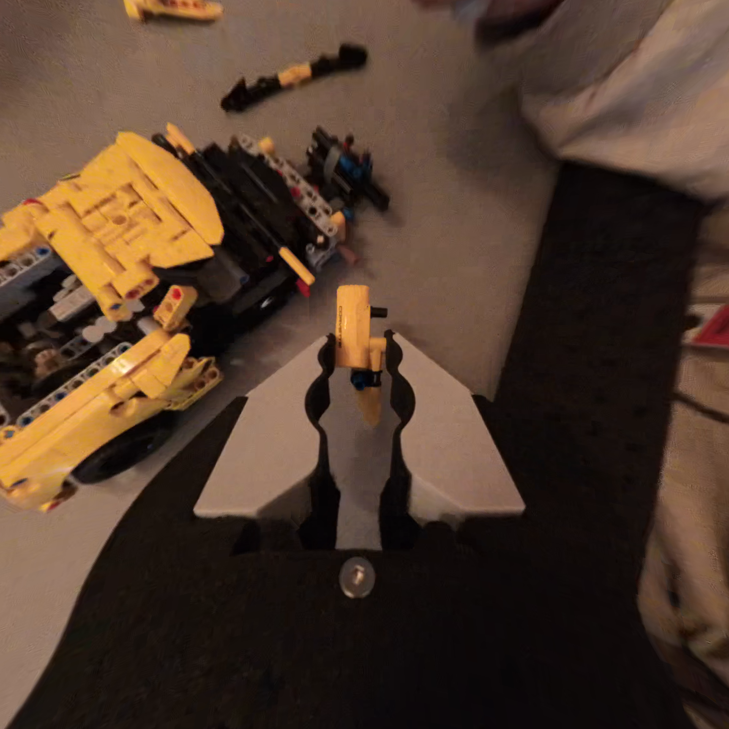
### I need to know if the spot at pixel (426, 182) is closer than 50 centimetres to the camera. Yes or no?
yes

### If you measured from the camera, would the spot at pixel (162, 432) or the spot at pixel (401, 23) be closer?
the spot at pixel (162, 432)

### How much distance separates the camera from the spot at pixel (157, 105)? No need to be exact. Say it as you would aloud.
twenty-one centimetres

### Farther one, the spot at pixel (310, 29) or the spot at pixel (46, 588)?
the spot at pixel (310, 29)

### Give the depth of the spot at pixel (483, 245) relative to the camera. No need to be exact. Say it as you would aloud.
twenty-one centimetres

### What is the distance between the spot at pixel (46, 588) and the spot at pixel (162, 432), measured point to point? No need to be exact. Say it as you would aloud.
eleven centimetres

